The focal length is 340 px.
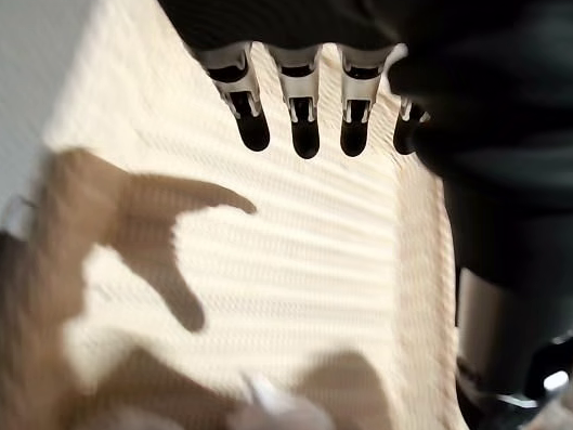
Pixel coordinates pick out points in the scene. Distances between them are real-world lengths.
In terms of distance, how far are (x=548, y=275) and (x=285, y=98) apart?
0.374 feet

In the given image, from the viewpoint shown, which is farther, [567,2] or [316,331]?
[316,331]

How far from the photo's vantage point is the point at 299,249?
26.0cm

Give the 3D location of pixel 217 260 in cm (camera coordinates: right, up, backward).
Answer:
(-4.5, -3.0, -22.2)

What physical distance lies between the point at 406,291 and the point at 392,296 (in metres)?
0.018

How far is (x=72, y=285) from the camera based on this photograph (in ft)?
0.564

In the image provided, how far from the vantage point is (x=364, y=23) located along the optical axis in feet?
0.223

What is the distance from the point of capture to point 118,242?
194 millimetres

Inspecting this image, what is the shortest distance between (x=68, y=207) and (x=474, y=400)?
0.187m

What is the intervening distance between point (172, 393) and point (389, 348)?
0.588 feet

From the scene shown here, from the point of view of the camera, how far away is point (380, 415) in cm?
25.5

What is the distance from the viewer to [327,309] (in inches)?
10.24

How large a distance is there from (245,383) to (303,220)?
0.125 metres

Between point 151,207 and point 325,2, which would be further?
point 151,207

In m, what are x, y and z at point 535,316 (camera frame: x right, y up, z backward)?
(0.052, -0.021, -0.066)

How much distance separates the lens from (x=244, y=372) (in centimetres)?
21.1

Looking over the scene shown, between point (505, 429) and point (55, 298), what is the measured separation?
186mm

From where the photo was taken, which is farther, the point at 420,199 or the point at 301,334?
the point at 420,199

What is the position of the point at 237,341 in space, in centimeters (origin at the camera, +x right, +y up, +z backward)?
(-3.1, -8.2, -21.5)

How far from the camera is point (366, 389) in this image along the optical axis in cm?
25.7

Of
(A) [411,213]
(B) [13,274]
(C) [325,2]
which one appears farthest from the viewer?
(A) [411,213]

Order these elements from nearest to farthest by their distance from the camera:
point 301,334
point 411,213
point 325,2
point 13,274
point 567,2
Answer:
1. point 567,2
2. point 325,2
3. point 13,274
4. point 301,334
5. point 411,213

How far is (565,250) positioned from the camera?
2.22 inches
